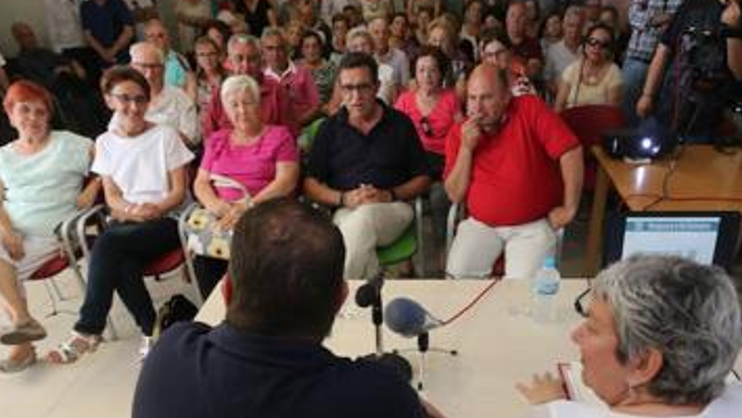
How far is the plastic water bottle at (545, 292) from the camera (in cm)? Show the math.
Opposite edges: (549, 255), (542, 321)
True size across the line of sight: about 19.6 cm
Size in the image = sqrt((549 - 542)^2 + (321 - 255)^2) = 66 px
Focal length: about 540 px
Distance from the camera = focal length * true size / size in the image = 540 * 19.6 / 66 = 160.4 cm
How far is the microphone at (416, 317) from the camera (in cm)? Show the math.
Opposite edges: (383, 322), (442, 322)
True size across the line of sight: about 15.0 cm
Size in the image = 442 - 383 = 59 px
Distance from the camera = focal length * true size / size in the image = 540 * 15.0 / 59 = 137.3 cm
